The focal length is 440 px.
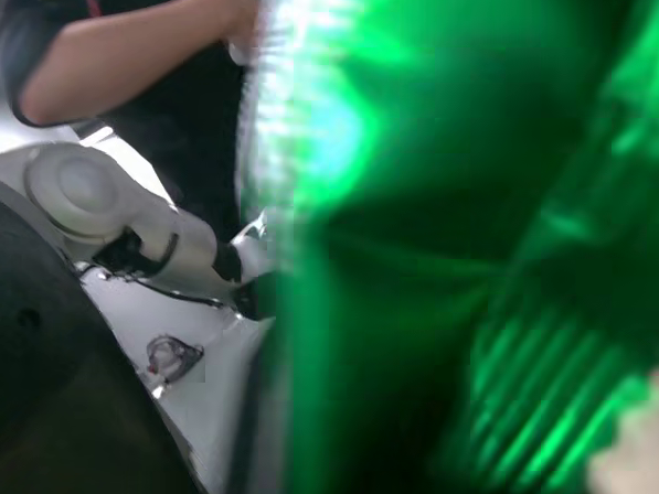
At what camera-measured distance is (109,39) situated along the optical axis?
0.56 meters

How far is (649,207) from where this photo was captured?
0.17 m

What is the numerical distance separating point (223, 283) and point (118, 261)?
114 millimetres

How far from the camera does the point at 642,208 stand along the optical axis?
6.60 inches

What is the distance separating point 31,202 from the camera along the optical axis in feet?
0.90

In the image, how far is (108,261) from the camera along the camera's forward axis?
33.1 centimetres

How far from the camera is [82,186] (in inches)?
11.78

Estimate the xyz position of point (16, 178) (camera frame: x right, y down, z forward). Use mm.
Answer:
(-199, -44, 271)

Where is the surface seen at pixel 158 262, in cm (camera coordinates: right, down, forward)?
(-14.2, 1.3, 36.0)

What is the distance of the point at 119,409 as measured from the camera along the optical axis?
0.863 feet

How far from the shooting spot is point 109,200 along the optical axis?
1.028 ft

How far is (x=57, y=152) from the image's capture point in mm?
298

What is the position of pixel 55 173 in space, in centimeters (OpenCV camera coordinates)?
(-18.6, -5.0, 29.0)
